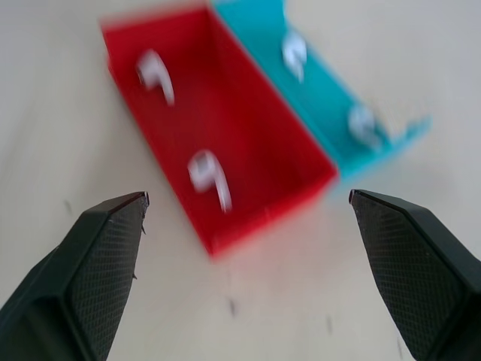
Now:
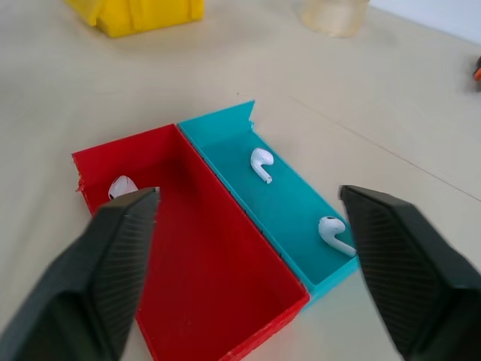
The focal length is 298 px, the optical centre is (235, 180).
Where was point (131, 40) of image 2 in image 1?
out of view
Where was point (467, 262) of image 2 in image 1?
on the gripper
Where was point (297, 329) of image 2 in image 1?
[327, 213]
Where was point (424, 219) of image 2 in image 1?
on the gripper
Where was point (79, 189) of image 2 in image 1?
[107, 79]
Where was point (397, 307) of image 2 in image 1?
on the gripper
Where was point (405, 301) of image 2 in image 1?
on the gripper
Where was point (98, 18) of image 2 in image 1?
out of view
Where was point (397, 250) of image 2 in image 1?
on the gripper
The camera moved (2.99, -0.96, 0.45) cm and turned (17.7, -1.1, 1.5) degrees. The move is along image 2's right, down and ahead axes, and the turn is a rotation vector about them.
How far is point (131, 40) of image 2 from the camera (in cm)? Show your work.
Same point in image 1: out of view, so can't triangulate
Depth ≈ 42.3 cm
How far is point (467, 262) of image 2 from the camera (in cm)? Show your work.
Same point in image 1: it moves with the camera, so can't triangulate
Depth ≈ 6.0 cm
